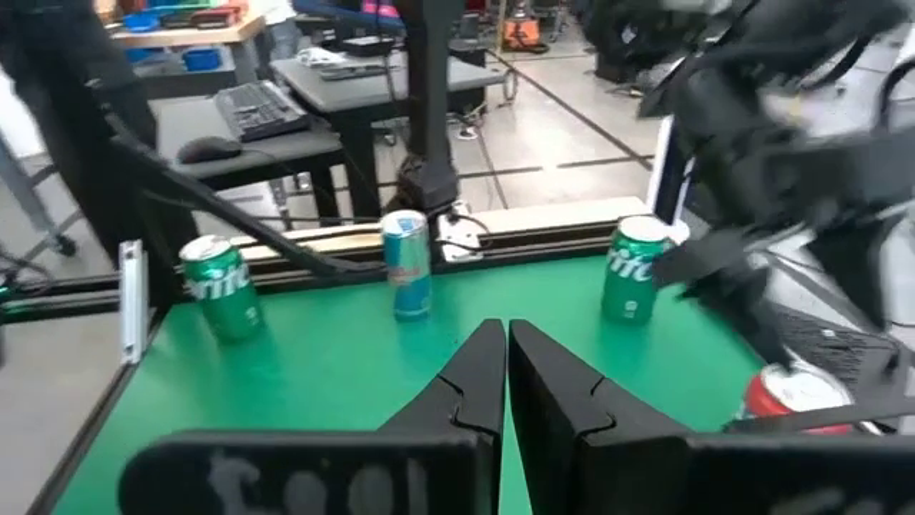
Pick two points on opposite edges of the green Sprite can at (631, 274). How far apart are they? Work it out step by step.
Real span ≈ 13.1 cm
Edges: (621, 320), (646, 216)
Span in the image = √((646 - 621)² + (320 - 216)²) = 107 px
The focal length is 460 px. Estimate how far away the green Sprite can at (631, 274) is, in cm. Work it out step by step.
Depth = focal length × real span / span in the image = 460 × 13.1 / 107 = 56.3 cm
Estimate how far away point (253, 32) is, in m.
2.502
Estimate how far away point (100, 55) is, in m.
0.511
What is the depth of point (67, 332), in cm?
61.8
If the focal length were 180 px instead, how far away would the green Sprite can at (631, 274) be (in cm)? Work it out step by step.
Depth = focal length × real span / span in the image = 180 × 13.1 / 107 = 22.0 cm
